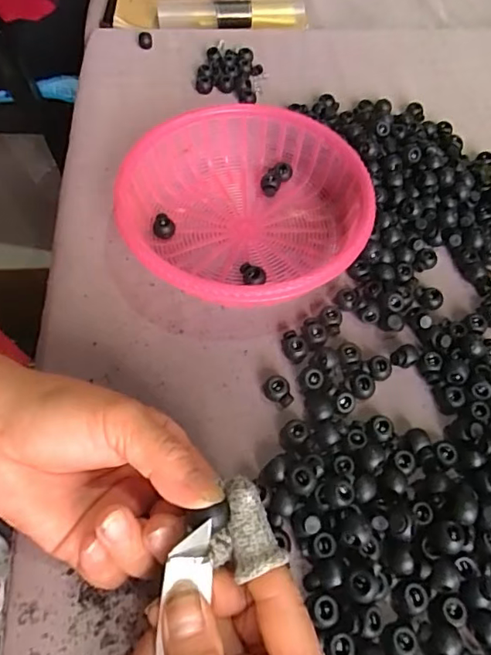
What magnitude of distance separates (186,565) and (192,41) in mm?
478

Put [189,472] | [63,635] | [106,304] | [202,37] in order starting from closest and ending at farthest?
[189,472]
[63,635]
[106,304]
[202,37]

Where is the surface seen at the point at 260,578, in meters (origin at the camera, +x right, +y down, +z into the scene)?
(0.007, 0.100, 0.217)

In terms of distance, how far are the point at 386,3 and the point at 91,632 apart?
651mm

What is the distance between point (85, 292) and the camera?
0.358 m

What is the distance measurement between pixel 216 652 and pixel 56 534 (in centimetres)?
9.3

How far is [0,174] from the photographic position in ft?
3.698

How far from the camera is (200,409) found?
12.53 inches

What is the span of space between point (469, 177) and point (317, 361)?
198 mm

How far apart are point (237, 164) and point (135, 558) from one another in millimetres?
289

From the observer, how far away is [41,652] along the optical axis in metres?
0.260

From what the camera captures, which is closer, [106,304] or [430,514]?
[430,514]

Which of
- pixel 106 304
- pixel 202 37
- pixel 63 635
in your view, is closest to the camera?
pixel 63 635

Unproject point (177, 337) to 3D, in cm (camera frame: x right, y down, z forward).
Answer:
(-4.4, 0.5, 34.0)

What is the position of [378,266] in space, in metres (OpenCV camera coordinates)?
(0.094, -0.044, 0.353)

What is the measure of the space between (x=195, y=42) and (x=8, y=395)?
1.348ft

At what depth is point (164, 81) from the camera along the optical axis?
465 mm

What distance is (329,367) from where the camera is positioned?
1.045ft

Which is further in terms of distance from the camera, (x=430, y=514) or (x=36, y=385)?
(x=430, y=514)

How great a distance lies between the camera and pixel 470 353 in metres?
0.319

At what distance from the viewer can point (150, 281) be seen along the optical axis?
0.360m

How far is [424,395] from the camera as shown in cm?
32.1

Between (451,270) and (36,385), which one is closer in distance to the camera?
(36,385)
